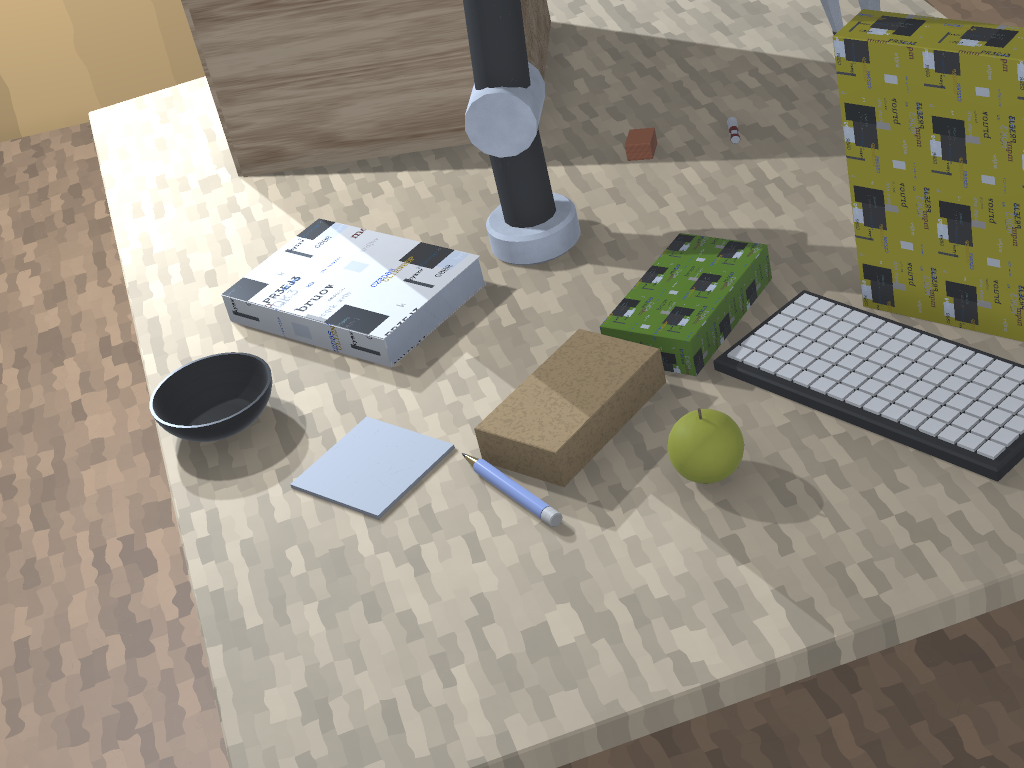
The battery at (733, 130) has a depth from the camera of 2.04m.
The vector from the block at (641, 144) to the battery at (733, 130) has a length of 0.10m.
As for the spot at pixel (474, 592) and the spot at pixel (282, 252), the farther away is the spot at pixel (282, 252).
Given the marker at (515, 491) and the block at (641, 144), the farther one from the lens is the block.
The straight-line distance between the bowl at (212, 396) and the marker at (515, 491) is 0.38m.
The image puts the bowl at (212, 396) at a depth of 1.82m.
